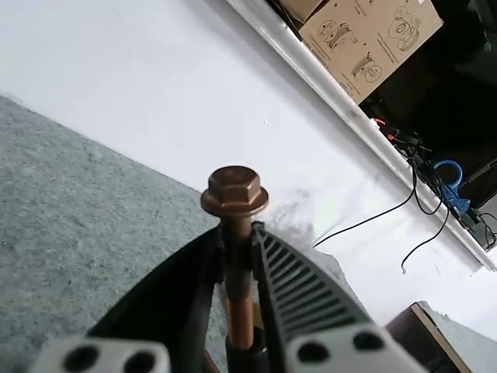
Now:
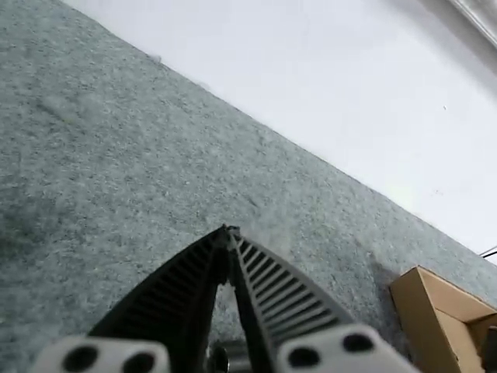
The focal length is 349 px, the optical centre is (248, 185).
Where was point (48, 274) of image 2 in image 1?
out of view
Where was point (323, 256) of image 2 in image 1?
hidden
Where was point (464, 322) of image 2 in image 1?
hidden
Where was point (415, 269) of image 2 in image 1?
hidden
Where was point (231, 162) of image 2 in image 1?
[50, 182]
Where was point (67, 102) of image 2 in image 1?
out of view
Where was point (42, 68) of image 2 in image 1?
out of view
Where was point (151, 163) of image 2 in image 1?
out of view
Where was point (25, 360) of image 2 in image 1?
out of view
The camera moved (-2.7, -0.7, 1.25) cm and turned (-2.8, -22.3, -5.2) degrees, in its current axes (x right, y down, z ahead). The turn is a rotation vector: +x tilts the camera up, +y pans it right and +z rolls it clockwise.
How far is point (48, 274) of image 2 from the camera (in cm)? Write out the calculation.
In image 1: out of view, so can't triangulate
Depth ≈ 19.1 cm
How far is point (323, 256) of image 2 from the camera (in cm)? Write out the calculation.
In image 1: hidden, so can't triangulate
Depth ≈ 35.2 cm
